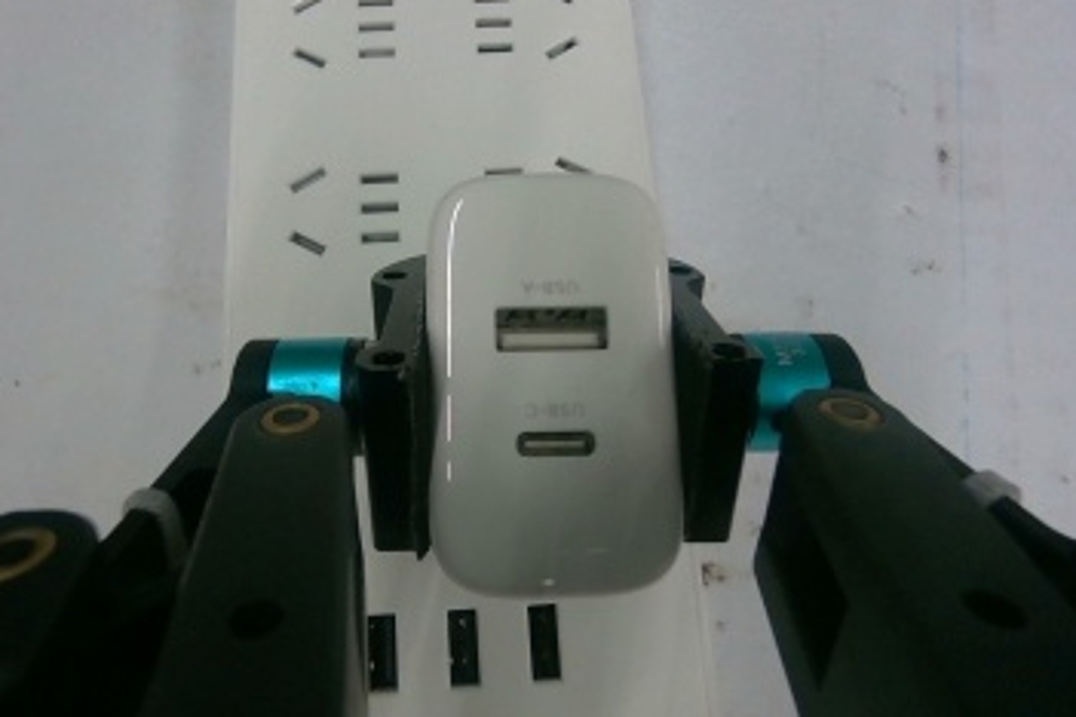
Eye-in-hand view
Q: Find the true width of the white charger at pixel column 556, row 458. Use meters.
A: 0.032m
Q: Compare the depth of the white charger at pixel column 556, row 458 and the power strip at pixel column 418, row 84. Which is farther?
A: The power strip
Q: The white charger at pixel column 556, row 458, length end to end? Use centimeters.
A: 5.8cm
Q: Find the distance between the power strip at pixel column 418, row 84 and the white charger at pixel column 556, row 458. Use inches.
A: 3.5in
